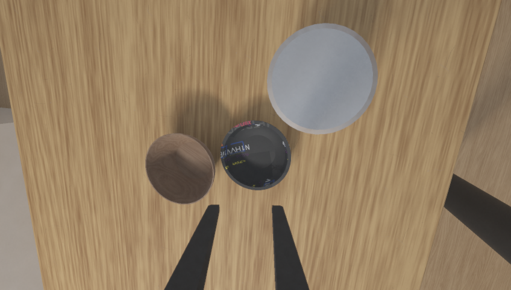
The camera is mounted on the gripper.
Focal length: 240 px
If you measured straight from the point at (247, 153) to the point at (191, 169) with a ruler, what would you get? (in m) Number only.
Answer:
0.081
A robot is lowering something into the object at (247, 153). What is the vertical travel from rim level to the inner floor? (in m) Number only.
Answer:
0.021
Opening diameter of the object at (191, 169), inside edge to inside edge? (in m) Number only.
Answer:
0.084
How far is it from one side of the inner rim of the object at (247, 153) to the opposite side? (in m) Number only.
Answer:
0.075
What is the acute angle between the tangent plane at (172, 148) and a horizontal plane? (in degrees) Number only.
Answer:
58
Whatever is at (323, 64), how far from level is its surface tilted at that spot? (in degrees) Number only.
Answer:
0
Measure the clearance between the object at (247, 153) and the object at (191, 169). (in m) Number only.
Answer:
0.008
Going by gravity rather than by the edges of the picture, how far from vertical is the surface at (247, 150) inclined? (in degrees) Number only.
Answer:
90
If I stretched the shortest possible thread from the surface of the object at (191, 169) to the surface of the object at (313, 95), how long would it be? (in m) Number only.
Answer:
0.098
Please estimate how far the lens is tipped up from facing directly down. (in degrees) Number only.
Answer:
18
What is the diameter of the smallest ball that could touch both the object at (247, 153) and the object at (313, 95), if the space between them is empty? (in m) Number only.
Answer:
0.024
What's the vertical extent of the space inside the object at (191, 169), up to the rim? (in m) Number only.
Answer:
0.039
